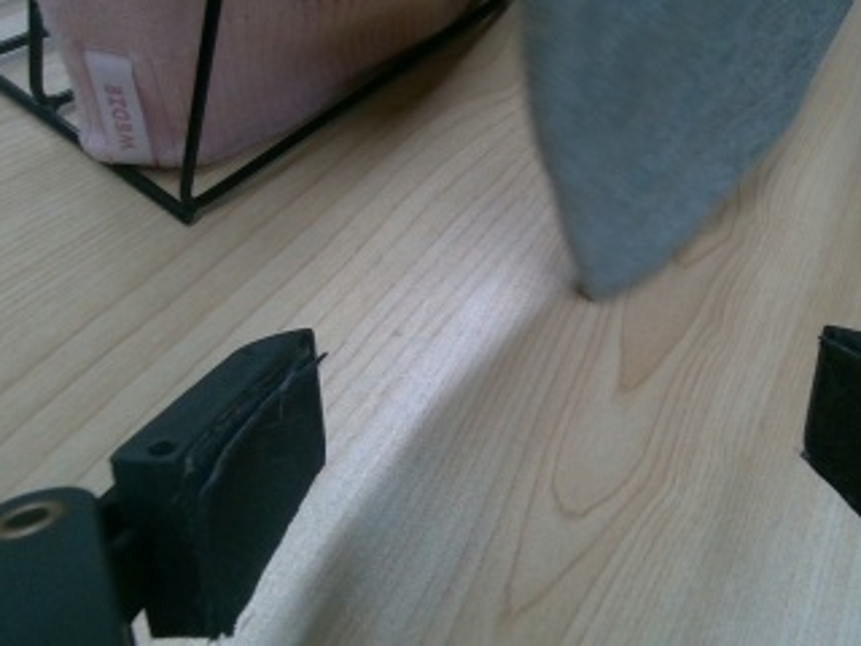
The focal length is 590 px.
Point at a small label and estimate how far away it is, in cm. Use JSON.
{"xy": [108, 68], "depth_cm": 15.0}
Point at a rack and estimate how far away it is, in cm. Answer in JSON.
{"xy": [184, 203], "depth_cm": 17.2}
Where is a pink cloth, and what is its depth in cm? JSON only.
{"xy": [300, 47], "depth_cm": 18.4}
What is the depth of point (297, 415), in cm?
8.6
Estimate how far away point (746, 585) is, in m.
0.150
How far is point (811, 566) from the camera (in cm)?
15.6
